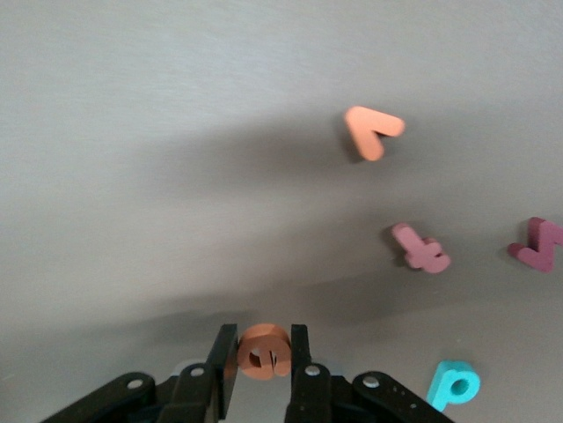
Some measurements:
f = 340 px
pixel [418, 75] distance from lens = 15.4 cm.
3D dist pixel [467, 286] to pixel [236, 372] = 13.0 cm.
pixel [120, 230] depth from viewpoint = 17.1 cm.
nearer to lens (pixel [467, 286] / pixel [236, 372]) = Pixel [236, 372].
lens-to-pixel [427, 370] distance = 20.1 cm.
